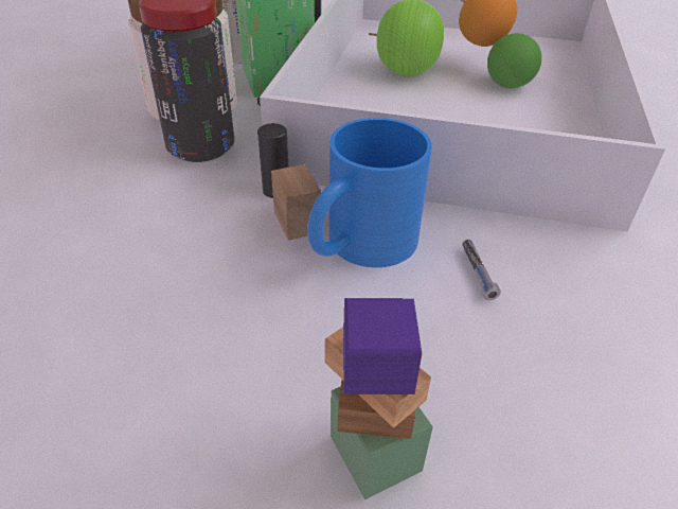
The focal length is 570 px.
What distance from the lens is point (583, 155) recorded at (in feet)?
1.371

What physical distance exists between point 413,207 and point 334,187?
0.202 ft

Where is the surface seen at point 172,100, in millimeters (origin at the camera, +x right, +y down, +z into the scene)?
(-137, -127, 469)

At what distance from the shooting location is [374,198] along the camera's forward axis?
374 millimetres

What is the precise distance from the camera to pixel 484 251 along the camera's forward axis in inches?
16.91

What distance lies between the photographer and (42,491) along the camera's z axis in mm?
287

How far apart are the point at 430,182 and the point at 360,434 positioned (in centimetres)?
25.3

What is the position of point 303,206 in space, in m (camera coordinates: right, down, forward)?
(-0.026, -0.035, 0.419)

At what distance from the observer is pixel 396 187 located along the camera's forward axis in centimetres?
36.9

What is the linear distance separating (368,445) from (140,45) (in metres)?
0.419

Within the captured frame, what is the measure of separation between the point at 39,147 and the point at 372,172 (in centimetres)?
34.5

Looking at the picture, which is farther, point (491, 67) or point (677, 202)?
point (491, 67)

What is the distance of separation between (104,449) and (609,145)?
0.382 metres

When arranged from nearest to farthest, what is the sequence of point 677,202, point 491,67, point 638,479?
point 638,479 → point 677,202 → point 491,67

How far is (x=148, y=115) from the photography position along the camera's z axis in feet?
1.895

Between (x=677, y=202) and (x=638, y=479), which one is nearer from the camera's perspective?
(x=638, y=479)

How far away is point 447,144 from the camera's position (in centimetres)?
43.8

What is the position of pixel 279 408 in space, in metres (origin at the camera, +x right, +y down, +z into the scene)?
(-0.034, 0.088, 0.325)

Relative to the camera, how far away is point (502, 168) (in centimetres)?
44.0

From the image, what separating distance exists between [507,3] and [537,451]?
474mm

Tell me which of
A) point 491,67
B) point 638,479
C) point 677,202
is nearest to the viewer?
point 638,479

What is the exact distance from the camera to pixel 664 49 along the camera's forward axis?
2.396 ft
